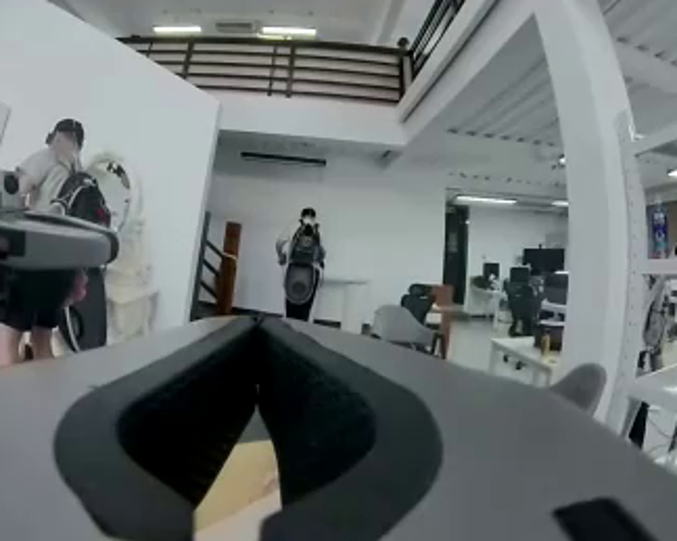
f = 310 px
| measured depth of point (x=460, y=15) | 67.2 inches. |
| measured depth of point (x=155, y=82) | 65.0 inches. |
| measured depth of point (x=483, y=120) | 123.2 inches. |
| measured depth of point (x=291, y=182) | 170.7 inches. |
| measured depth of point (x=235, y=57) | 122.7 inches. |
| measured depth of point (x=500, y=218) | 265.8 inches. |
